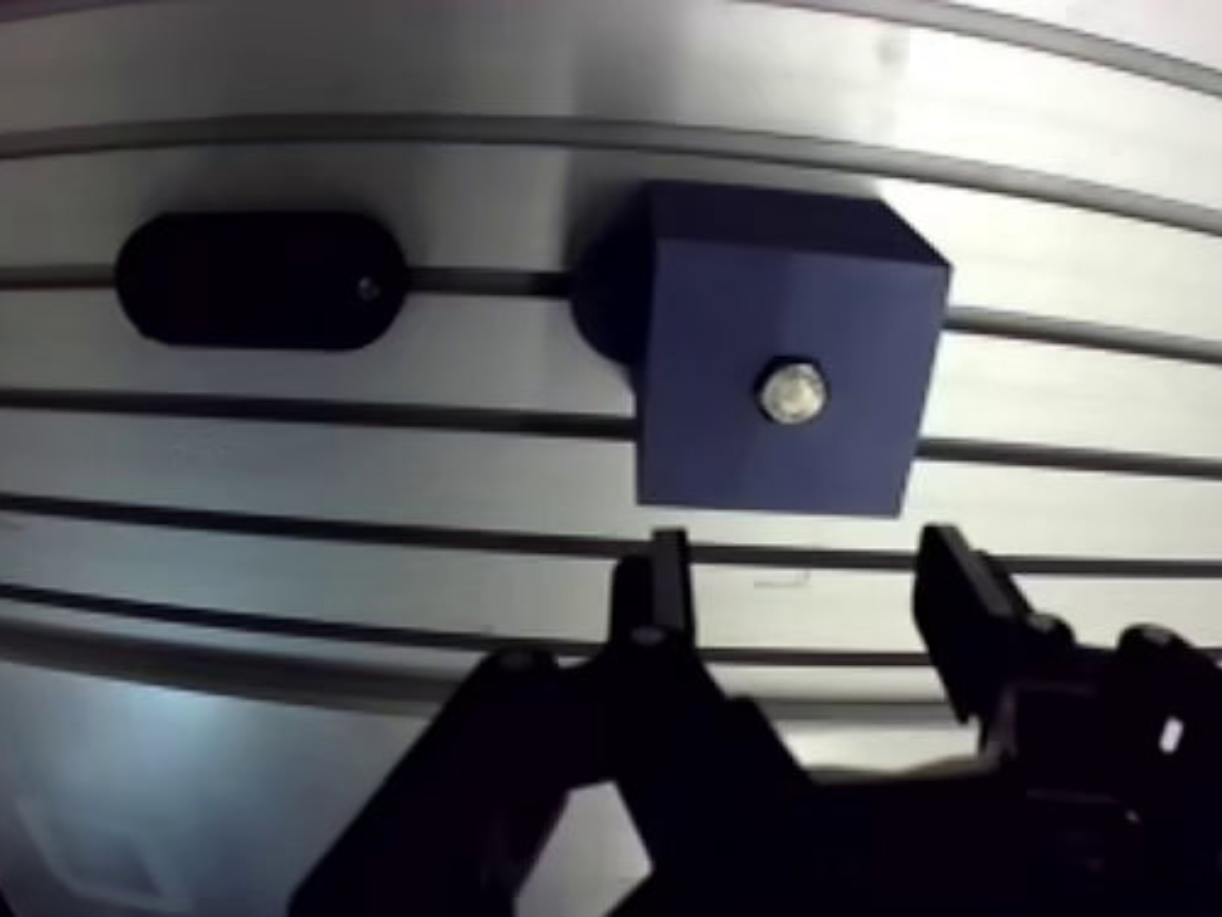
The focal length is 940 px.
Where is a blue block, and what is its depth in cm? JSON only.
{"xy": [752, 279], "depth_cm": 22.3}
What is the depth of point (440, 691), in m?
0.377
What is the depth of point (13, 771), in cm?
40.1
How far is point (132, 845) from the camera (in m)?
0.428
